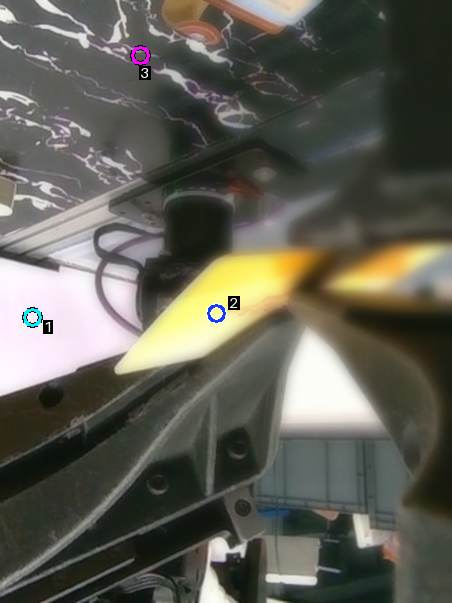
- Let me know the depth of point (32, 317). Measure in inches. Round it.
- Point (32, 317) sits 29 in from the camera.
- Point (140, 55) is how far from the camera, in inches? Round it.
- Point (140, 55) appears at a camera distance of 14 in.
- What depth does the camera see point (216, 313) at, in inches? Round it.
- The photo places point (216, 313) at a depth of 5 in.
